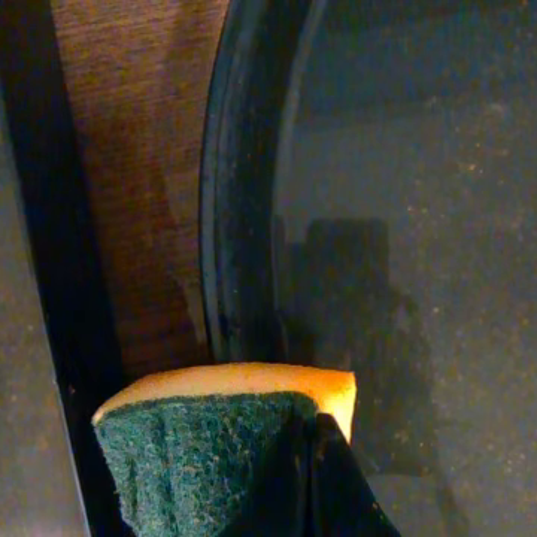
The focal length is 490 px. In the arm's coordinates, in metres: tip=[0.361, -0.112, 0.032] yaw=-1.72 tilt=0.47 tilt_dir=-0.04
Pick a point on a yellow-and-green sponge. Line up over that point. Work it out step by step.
Yellow-and-green sponge: pixel (209, 439)
Where the gripper would land: (318, 394)
Gap right in the picture ≈ -0.021 m
Gap up in the picture ≈ -0.001 m
Picture right, in the arm's axes = (cos(yaw), sin(yaw)) = (cos(-1.72), sin(-1.72)) = (-0.149, -0.989)
Picture up, in the arm's axes = (-sin(yaw), cos(yaw)) = (0.989, -0.149)
Move = gap right × picture right + gap up × picture up = -0.021 × (-0.149, -0.989) + (-0.001) × (0.989, -0.149) = (0.002, 0.021) m
Target = tip + move = (0.361, -0.112) + (0.002, 0.021) = (0.363, -0.091) m
Distance to move = √(0.002² + 0.021²) = 0.021 m
Already lined up (within 0.02 m)? 0.021 ≥ 0.02, so no
